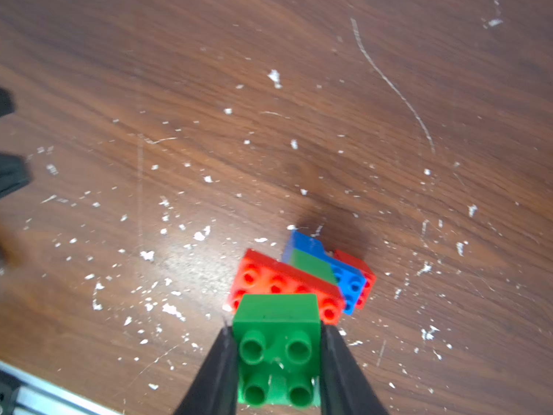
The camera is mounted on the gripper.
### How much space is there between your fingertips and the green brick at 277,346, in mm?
13 millimeters

